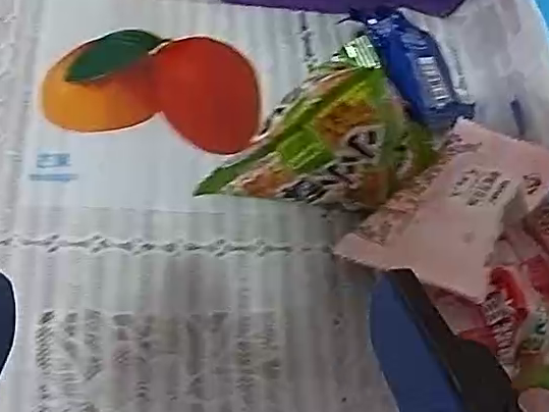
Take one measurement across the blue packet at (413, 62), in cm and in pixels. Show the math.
Real span ≈ 5.2 cm
Edge pixels: (383, 9), (450, 125)
Span in pixels = √((450 - 383)² + (125 - 9)²) = 134 px
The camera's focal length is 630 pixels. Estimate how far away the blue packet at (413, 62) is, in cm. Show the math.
Distance from the camera = focal length × real span / span in pixels = 630 × 5.2 / 134 = 24.4 cm
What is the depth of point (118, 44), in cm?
24.3
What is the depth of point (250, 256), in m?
0.21
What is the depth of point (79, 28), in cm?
24.5
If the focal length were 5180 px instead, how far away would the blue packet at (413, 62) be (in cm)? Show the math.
Distance from the camera = focal length × real span / span in pixels = 5180 × 5.2 / 134 = 201.0 cm
